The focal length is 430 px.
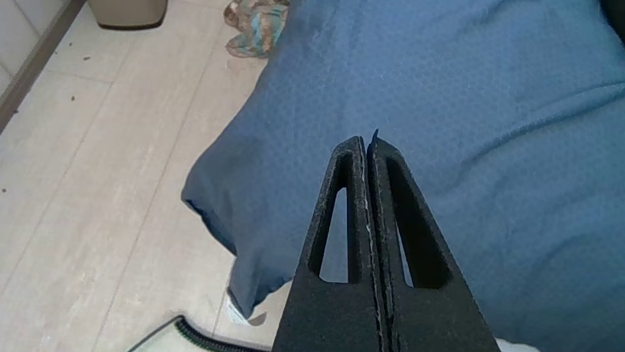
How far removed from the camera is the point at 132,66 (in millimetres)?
1374

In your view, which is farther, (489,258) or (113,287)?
(113,287)

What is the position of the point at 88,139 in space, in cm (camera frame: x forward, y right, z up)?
(126.8, -65.0, 10.7)

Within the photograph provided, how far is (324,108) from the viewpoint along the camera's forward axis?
0.37 metres

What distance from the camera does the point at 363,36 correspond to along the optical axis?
38.5cm

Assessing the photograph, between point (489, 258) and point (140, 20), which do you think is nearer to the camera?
point (489, 258)

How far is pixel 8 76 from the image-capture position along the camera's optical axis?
4.274 feet

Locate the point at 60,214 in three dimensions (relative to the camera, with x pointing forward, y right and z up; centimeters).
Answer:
(117.2, -67.5, -10.2)

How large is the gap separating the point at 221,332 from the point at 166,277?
0.20 meters

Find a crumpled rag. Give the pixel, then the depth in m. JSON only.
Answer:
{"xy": [257, 20], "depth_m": 1.216}

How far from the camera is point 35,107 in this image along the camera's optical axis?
1.32m

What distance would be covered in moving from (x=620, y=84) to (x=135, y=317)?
106.6cm

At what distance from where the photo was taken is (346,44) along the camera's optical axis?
384 millimetres

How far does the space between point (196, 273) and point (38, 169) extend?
1.846 ft

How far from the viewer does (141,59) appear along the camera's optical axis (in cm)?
138.6

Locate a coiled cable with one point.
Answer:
[212, 343]

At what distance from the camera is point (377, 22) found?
15.34 inches

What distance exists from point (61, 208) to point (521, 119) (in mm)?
1194
